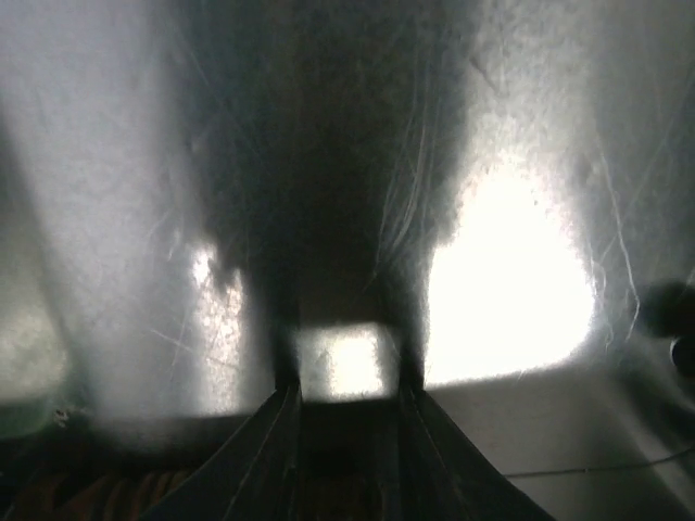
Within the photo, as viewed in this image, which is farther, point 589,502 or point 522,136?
point 589,502

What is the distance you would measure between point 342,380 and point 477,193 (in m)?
0.049

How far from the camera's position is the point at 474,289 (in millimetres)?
82

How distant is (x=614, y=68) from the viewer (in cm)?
6.3

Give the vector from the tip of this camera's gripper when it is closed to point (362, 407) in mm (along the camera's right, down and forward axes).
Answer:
(2, 0, 1)

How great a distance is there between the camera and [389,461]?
4.10 inches

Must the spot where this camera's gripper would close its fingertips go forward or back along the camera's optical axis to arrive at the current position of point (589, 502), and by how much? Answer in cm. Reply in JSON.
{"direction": "forward", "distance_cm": 1.9}

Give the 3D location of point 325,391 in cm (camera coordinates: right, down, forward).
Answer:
(-0.5, 2.8, 9.4)

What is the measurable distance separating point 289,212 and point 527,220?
42 millimetres

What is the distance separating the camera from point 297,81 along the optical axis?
0.062 metres

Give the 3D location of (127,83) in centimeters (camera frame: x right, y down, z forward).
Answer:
(-3.2, -2.6, 6.2)

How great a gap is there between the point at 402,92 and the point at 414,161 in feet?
0.035

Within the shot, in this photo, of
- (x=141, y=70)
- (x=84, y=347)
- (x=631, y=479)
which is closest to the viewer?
(x=141, y=70)

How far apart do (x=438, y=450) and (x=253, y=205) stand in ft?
0.159

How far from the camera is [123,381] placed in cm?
9.1

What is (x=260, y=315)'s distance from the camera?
83 millimetres

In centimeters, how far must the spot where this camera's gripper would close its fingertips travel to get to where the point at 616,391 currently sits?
6.0

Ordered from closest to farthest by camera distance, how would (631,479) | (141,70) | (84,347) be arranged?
1. (141,70)
2. (84,347)
3. (631,479)

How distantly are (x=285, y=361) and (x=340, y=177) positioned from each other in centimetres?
4.2

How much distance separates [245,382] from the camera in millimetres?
92

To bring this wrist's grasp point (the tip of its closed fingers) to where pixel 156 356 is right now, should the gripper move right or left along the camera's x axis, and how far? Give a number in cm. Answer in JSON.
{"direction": "left", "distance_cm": 4.1}

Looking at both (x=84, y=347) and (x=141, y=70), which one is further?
(x=84, y=347)

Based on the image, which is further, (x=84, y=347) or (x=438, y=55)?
(x=84, y=347)

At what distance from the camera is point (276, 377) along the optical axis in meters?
0.092

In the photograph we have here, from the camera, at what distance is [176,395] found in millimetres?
94

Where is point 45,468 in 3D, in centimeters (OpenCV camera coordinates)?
(-7.4, 5.0, 10.2)

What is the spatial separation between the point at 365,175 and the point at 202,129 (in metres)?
0.026
